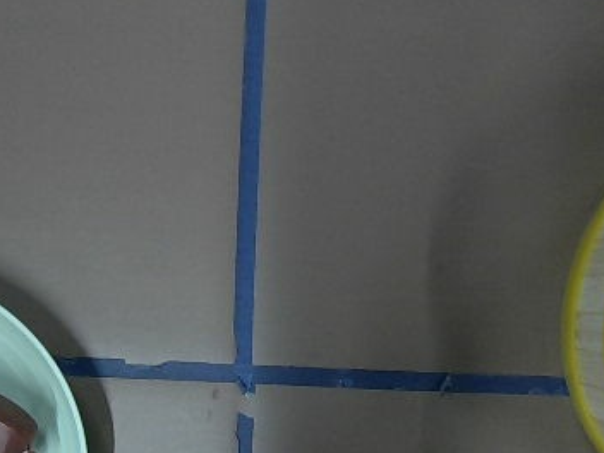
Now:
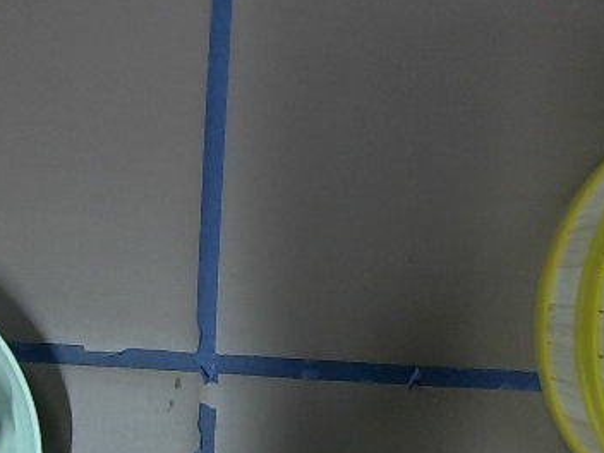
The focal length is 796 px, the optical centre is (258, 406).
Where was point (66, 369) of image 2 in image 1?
[107, 382]
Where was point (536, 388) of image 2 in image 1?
[564, 393]
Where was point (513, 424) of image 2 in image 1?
[543, 428]
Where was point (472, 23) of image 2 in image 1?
[497, 42]
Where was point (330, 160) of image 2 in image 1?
[361, 176]
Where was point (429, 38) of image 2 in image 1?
[456, 57]
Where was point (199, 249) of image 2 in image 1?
[236, 264]
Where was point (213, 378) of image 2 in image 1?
[250, 388]
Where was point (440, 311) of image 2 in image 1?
[469, 320]
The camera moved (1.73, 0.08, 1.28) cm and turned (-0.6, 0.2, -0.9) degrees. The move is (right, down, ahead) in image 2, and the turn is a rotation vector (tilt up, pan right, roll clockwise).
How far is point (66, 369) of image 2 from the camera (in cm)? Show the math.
Same point in image 1: (107, 382)
Lens distortion: small
Without the rotation = (107, 382) rotated by (0.6, -0.2, 0.9) degrees = (105, 371)
Parallax in x = 105 - 66 = 39 px
Pixels from centre = 105 - 258 = -153 px
Depth = (focal length * move right - pixels from centre * move ahead) / parallax = (796 * 1.73 - (-153) * 1.28) / 39 = (1377.08 - (-195.84)) / 39 = 1572.92 / 39 = 40.3 cm
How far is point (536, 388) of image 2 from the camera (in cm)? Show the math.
Same point in image 1: (564, 393)
Lens distortion: small
Without the rotation = (564, 393) rotated by (0.6, -0.2, 0.9) degrees = (561, 389)
Parallax in x = 561 - 536 = 25 px
Pixels from centre = 561 - 258 = 303 px
Depth = (focal length * move right - pixels from centre * move ahead) / parallax = (796 * 1.73 - 303 * 1.28) / 25 = (1377.08 - 387.84) / 25 = 989.24 / 25 = 39.6 cm
